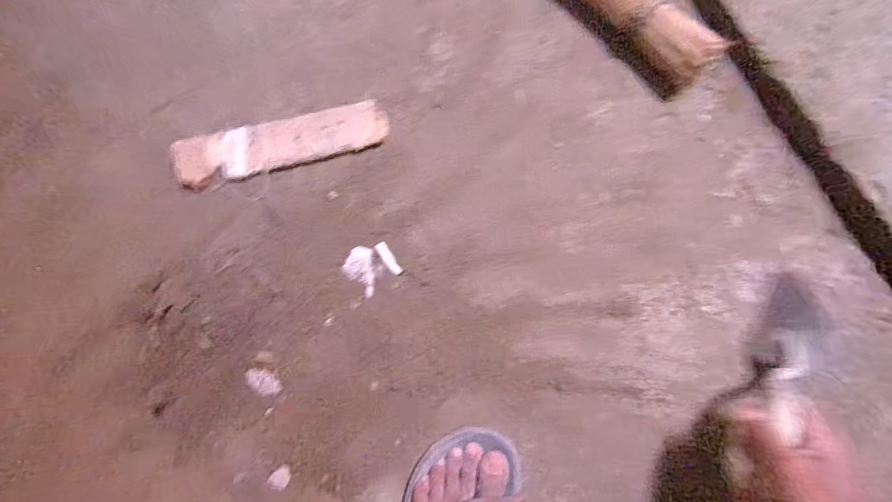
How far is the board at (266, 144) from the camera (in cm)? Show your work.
Edges: (172, 169), (387, 115)
Physical span ≈ 29.6 cm
Apparent span = √((387 − 172)² + (169 − 115)²) = 222 px
Focal length ≈ 410 px
Depth = focal length × physical span / apparent span = 410 × 29.6 / 222 = 54.7 cm
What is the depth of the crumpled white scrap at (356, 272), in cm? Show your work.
Edges: (360, 245), (365, 297)
Physical span ≈ 6.1 cm
Apparent span = √((365 − 360)² + (297 − 245)²) = 52 px
Depth = focal length × physical span / apparent span = 410 × 6.1 / 52 = 48.1 cm
